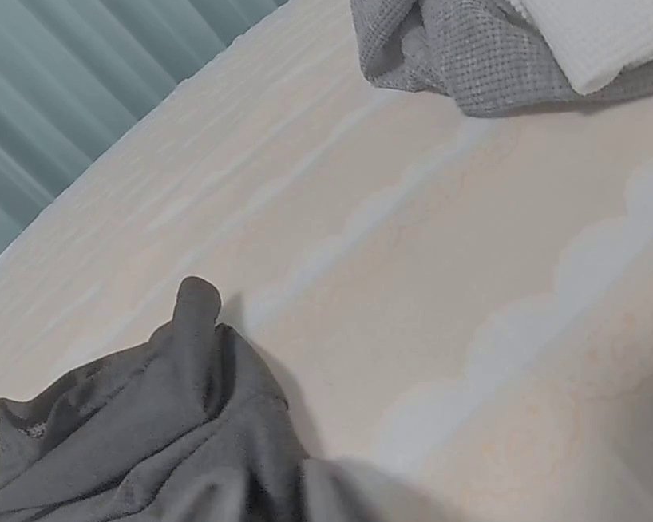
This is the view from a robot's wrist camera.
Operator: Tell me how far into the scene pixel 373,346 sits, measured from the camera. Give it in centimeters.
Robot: 11.5 centimeters.
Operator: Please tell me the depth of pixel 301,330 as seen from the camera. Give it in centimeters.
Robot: 13.4 centimeters.
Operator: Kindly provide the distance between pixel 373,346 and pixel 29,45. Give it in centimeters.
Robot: 139.3 centimeters.
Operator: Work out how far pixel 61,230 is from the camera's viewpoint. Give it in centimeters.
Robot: 53.3 centimeters.
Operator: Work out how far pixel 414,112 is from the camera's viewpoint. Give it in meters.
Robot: 0.188 meters.
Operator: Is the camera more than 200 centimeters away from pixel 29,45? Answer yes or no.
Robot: No.
